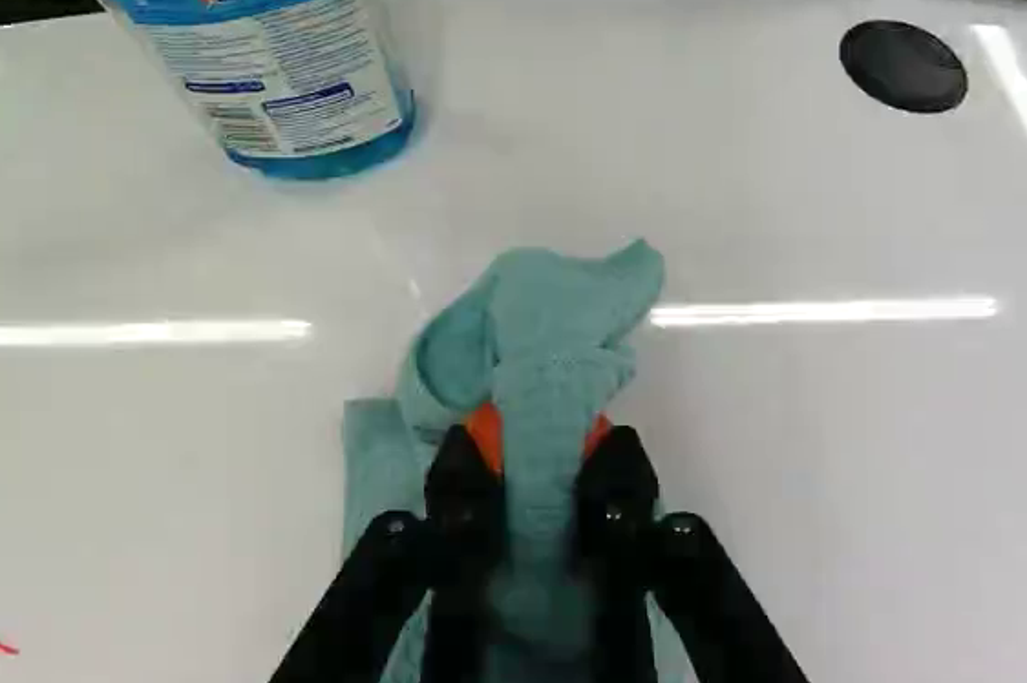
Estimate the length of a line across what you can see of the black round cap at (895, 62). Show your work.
Real size ≈ 9.0 cm
Endpoints: (844, 37), (963, 96)
Size in the image = √((963 - 844)² + (96 - 37)²) = 133 px
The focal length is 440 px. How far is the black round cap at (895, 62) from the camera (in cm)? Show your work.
Distance from the camera = focal length × real size / size in the image = 440 × 9.0 / 133 = 29.8 cm
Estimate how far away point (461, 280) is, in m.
0.239
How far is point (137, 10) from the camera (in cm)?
16.7
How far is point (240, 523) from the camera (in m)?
0.193
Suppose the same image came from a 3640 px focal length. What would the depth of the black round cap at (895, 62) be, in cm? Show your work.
Distance from the camera = focal length × real size / size in the image = 3640 × 9.0 / 133 = 246.3 cm
